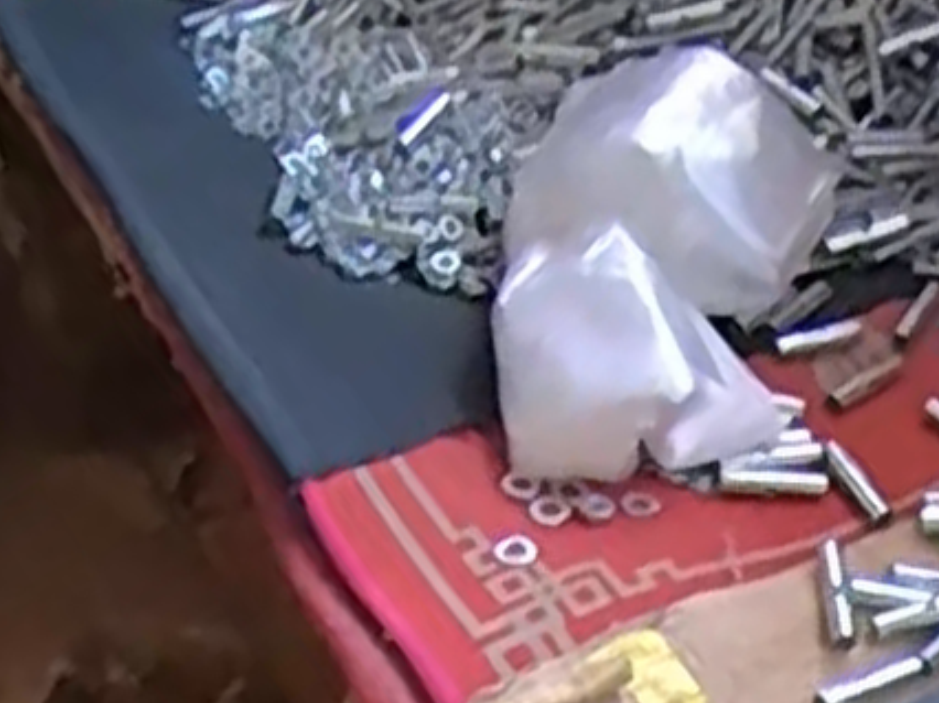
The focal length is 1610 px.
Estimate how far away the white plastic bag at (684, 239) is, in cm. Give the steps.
Opposite edges: (663, 49), (663, 471)
True span ≈ 18.4 cm
Span in the image = 471 - 49 = 422 px
Depth = focal length · true span / span in the image = 1610 · 18.4 / 422 = 70.2 cm
